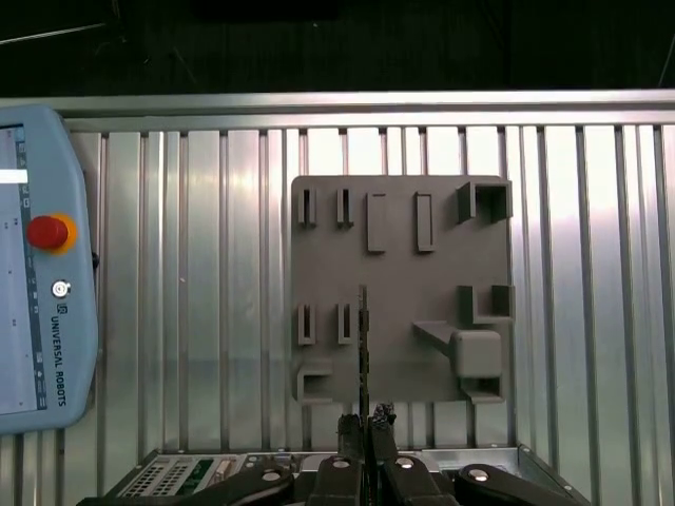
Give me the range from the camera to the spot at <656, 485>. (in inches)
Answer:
15.7 inches.
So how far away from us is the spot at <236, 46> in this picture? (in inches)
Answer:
48.8 inches.
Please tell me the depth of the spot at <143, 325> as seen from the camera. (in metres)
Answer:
0.403 metres.
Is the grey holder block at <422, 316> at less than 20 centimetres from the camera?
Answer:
No.
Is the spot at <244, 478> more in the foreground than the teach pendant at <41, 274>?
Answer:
Yes.
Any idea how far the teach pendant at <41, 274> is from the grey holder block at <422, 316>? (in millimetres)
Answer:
350 millimetres.
